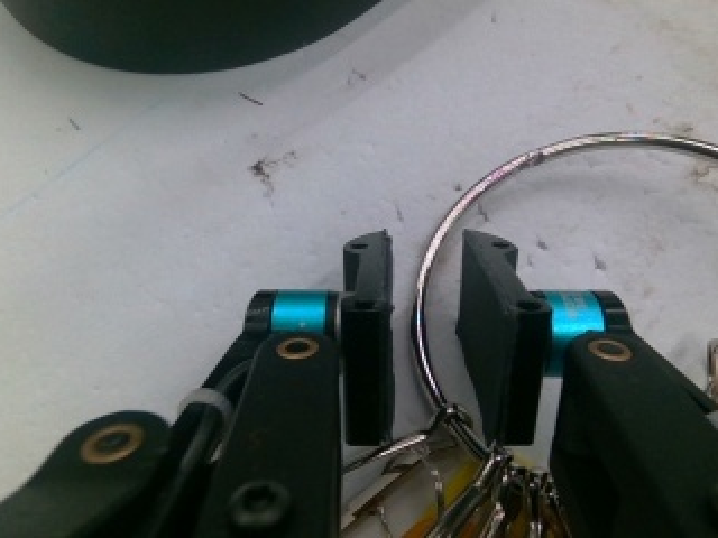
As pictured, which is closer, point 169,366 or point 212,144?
point 169,366

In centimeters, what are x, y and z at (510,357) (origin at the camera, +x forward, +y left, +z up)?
(7.4, -2.3, -1.4)

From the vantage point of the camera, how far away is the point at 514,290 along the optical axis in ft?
0.255

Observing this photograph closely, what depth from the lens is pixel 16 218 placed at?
132 millimetres

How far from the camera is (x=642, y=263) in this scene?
0.113 m

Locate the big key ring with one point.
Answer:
[629, 151]

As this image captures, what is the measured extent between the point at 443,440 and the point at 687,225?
80 mm

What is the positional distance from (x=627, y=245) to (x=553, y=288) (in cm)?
2.2

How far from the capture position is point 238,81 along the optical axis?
0.477 feet

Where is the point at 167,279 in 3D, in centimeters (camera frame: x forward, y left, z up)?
(12.2, 4.7, -0.2)

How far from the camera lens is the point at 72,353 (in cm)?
11.6

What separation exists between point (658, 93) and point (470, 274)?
0.297ft

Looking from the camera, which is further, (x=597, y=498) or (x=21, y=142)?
(x=21, y=142)

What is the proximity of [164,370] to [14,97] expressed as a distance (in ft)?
0.333

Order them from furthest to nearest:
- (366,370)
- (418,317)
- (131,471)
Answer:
(418,317) > (366,370) > (131,471)

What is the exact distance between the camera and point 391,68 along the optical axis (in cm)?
14.3

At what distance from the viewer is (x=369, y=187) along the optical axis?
127 millimetres

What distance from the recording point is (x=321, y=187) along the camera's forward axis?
0.128 meters
